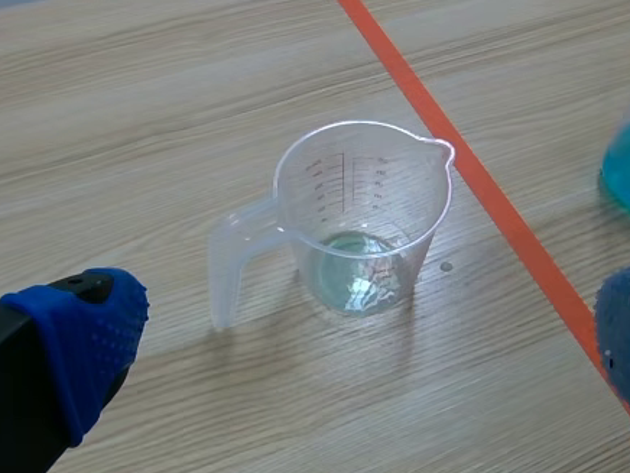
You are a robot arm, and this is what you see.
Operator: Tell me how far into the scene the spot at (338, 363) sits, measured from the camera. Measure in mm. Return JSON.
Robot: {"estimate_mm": 331}
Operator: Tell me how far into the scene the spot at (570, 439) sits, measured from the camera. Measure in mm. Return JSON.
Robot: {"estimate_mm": 304}
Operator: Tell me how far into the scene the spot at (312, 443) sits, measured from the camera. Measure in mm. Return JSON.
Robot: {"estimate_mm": 304}
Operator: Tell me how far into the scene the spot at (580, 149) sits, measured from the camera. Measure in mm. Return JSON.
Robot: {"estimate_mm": 433}
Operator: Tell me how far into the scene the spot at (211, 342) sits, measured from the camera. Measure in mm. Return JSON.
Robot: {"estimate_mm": 341}
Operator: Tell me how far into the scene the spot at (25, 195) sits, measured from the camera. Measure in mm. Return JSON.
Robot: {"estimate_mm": 409}
